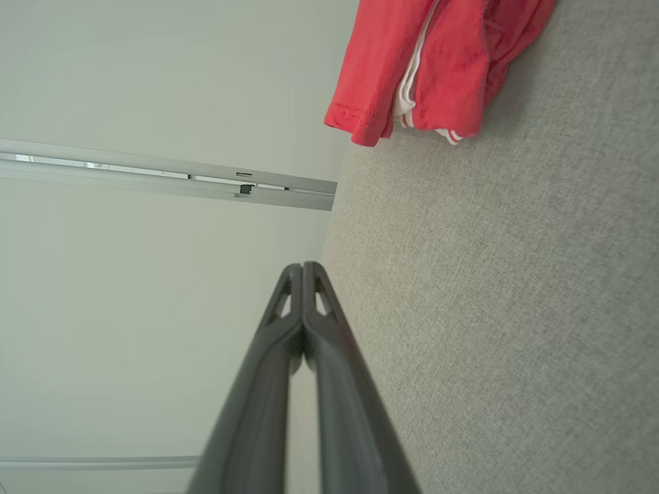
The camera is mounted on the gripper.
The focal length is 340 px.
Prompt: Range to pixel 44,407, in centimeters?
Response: It's about 89.6cm away.

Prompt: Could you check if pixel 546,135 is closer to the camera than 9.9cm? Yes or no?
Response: no

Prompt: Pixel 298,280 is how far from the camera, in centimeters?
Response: About 9.6cm from the camera.

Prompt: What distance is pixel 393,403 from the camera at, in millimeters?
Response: 267mm or so.

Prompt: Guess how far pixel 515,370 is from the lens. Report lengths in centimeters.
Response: Somewhere near 17.8cm.

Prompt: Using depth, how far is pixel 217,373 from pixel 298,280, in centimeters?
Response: Best guess: 102.9cm.

